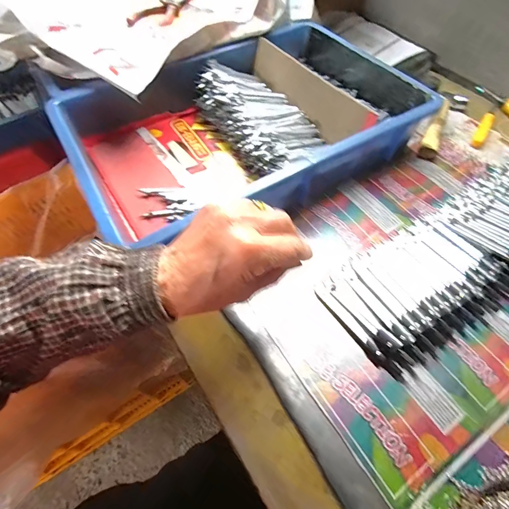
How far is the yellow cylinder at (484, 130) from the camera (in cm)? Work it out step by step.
Endpoints: (490, 112), (474, 148)
Actual span ≈ 5.9 cm
Span in the image = √((490 - 474)² + (148 - 112)²) = 39 px
Focal length ≈ 310 px
Distance = focal length · actual span / span in the image = 310 · 5.9 / 39 = 46.9 cm
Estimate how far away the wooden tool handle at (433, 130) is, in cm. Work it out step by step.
Endpoints: (444, 99), (426, 160)
Actual span ≈ 9.4 cm
Span in the image = √((444 - 426)² + (160 - 99)²) = 64 px
Distance = focal length · actual span / span in the image = 310 · 9.4 / 64 = 45.5 cm
